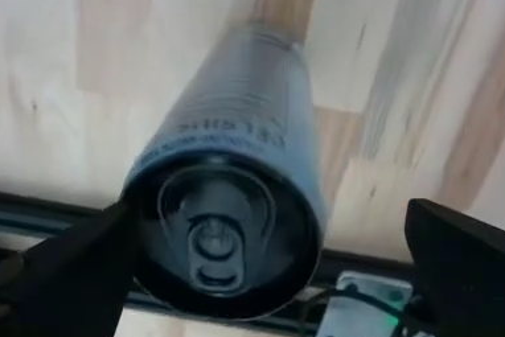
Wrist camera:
<question>The can at column 229, row 172 sideways from the fingers: how far (centimeters)?</question>
<answer>1.1cm left</answer>
